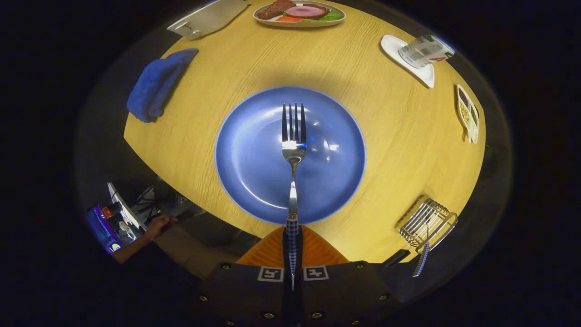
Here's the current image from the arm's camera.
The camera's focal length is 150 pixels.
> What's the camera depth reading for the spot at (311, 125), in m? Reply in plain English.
The depth is 0.194 m.
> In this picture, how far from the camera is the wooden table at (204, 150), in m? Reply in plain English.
0.221 m from the camera.
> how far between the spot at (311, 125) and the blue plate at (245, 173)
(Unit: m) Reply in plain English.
Estimated: 0.123 m.
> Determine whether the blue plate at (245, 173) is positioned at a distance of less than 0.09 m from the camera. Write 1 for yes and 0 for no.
0
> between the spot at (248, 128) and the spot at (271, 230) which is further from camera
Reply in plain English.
The spot at (271, 230) lies farther out.
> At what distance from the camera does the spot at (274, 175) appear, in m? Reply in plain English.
Estimated at 0.215 m.
